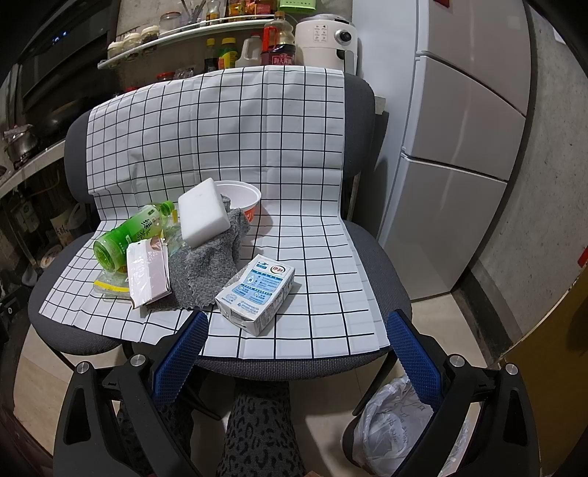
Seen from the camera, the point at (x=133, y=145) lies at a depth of 39.2 centimeters.
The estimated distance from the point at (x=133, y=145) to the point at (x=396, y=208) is 68.5 centimeters.
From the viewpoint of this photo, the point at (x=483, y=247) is 75.6 centimeters away.
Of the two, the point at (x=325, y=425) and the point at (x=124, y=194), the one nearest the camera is the point at (x=124, y=194).
